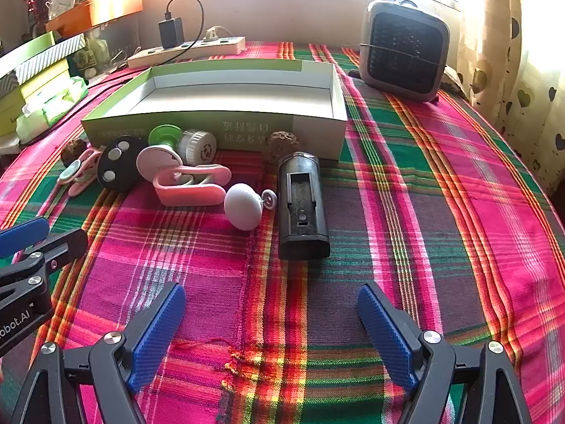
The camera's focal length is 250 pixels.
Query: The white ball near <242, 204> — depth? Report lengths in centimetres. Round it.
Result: 13 cm or so.
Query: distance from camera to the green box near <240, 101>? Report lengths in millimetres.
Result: Close to 245 mm.
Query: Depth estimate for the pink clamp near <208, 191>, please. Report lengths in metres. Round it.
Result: Maybe 0.14 m.
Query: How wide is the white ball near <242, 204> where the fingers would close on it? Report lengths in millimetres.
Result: Approximately 24 mm.
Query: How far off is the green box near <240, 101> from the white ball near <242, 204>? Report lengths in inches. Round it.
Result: My estimate is 7 in.
